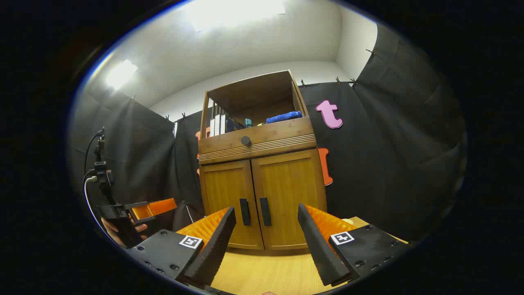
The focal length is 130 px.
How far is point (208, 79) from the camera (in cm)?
209.8
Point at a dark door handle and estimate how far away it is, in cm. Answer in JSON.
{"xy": [264, 206], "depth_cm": 49.3}
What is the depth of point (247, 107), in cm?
109.1
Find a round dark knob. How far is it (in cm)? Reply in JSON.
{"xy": [246, 140], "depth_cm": 55.6}
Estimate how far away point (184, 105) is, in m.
2.009
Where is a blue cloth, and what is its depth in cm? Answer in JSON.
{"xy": [292, 115], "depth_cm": 61.3}
